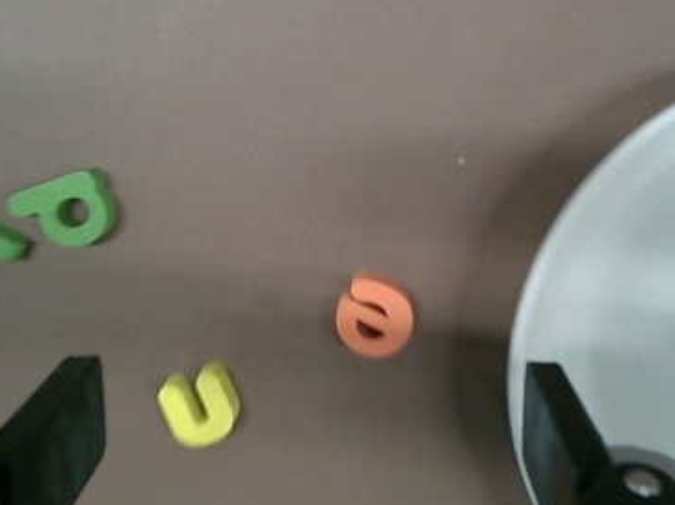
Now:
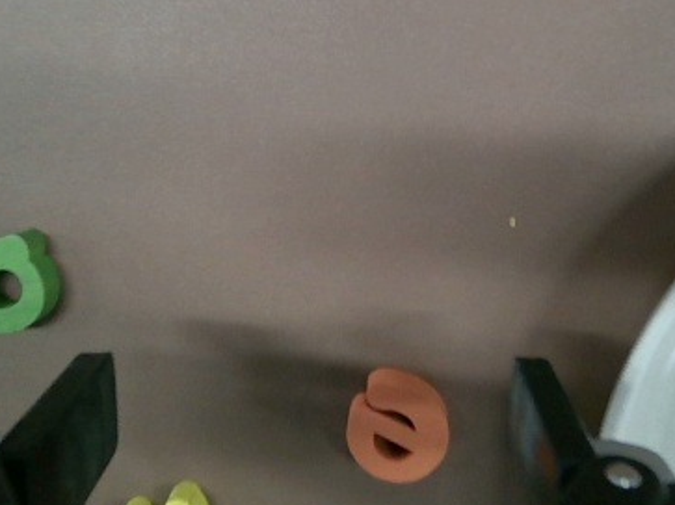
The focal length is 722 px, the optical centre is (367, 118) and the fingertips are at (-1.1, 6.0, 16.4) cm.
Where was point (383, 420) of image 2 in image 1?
[363, 309]
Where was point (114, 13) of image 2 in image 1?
[159, 3]
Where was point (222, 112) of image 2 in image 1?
[242, 78]
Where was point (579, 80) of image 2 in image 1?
[509, 54]
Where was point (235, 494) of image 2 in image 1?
[250, 371]
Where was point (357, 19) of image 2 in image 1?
[345, 8]
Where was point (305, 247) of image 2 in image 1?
[305, 181]
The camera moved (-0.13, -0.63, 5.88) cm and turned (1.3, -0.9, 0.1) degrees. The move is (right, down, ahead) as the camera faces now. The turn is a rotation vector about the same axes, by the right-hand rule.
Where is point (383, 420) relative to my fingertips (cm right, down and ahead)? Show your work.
In image 1: (363, 309)
Lens distortion: small
Corrected for the turn = (363, 309) rotated by (-1.3, 0.9, -0.1) degrees = (375, 327)
Shift in y = 327 − 420 = -93 px
Pixels from centre = 327 − 118 = 209 px
Depth = (focal length × move down − pixels from centre × move ahead) / shift = (722 × (-0.63) − 209 × 5.88) / (-93) = (-454.86 − 1228.92) / (-93) = -1683.78 / (-93) = 18.1 cm
Right of the camera = (x − centre x) × depth / focal length = (383 − 367) × 18.1 / 722 = 0.4 cm
Down from the camera = (y − centre y) × depth / focal length = (420 − 118) × 18.1 / 722 = 7.6 cm
Offset = (right, down, depth) − fingertips = (0.4, 7.6, 18.1) − (-1.1, 6.0, 16.4) = (1.5, 1.6, 1.7) cm
Between the fingers? no
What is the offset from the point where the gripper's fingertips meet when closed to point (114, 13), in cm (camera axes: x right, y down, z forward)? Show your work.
In image 1: (159, 3)
Lens distortion: small
Corrected for the turn = (159, 3) rotated by (-1.3, 0.9, -0.1) degrees = (172, 21)
Shift in x = 172 − 114 = 58 px
Pixels from centre = 172 − 367 = -195 px
Depth = (focal length × move right − pixels from centre × move ahead) / shift = (722 × (-0.13) − (-195) × 5.88) / 58 = (-93.86 − (-1146.6)) / 58 = 1052.74 / 58 = 18.2 cm
Right of the camera = (x − centre x) × depth / focal length = (114 − 367) × 18.2 / 722 = -6.4 cm
Down from the camera = (y − centre y) × depth / focal length = (13 − 118) × 18.2 / 722 = -2.6 cm
Offset = (right, down, depth) − fingertips = (-6.4, -2.6, 18.2) − (-1.1, 6.0, 16.4) = (-5.3, -8.6, 1.8) cm
Between the fingers? no
